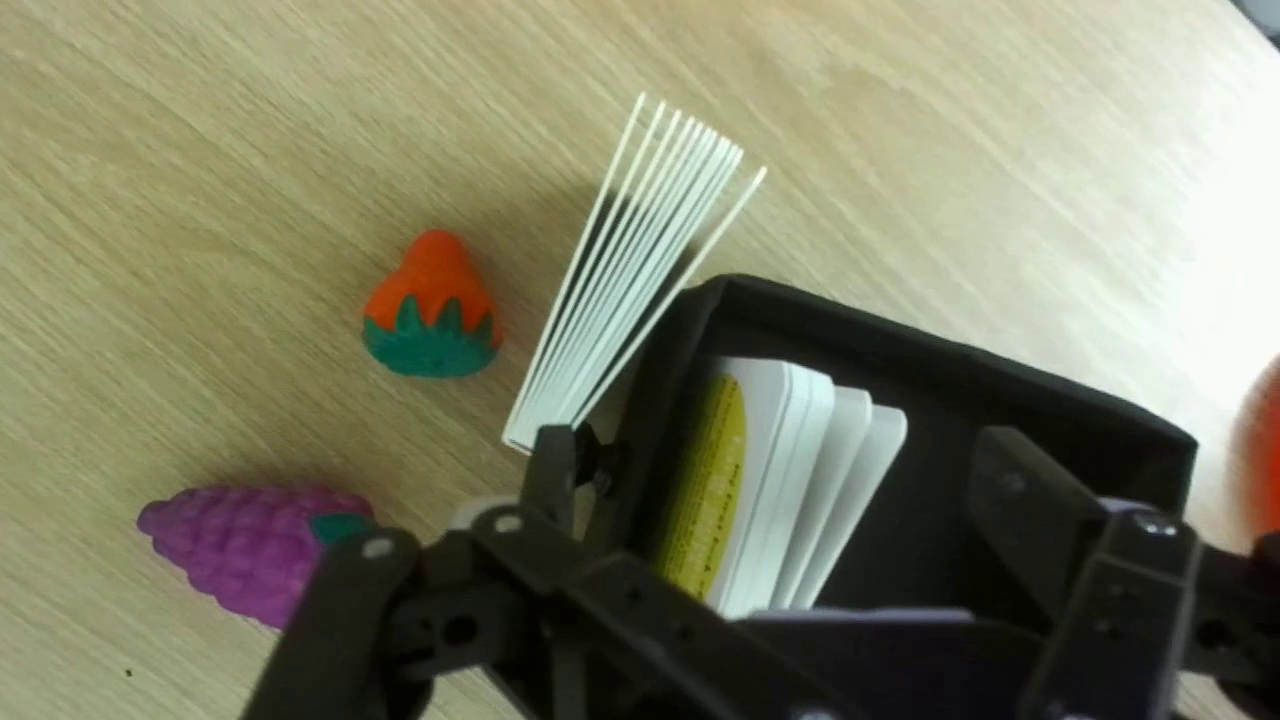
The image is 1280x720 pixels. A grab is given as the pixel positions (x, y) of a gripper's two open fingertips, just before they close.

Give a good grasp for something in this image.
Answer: [[528, 261], [696, 330]]

